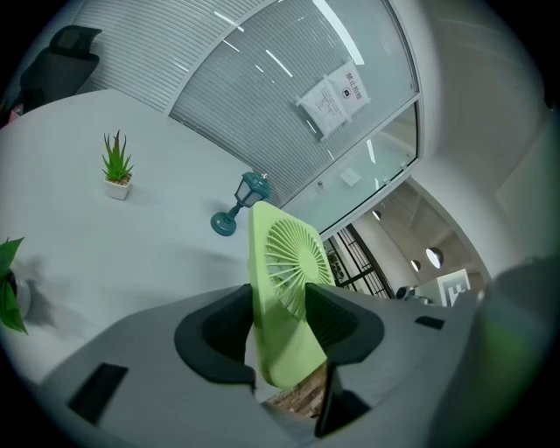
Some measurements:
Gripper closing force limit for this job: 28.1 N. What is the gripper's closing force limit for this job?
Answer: The closing force limit is 28.1 N.
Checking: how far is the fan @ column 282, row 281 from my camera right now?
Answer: 9.9 centimeters
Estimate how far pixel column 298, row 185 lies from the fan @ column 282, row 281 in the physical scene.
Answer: 107.3 centimeters
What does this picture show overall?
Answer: A gripper holds a light green fan above a white table with potted plants and a teal lantern-shaped object, in a room with glass panels.
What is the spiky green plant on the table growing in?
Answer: A small white pot
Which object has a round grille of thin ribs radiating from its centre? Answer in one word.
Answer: Fan
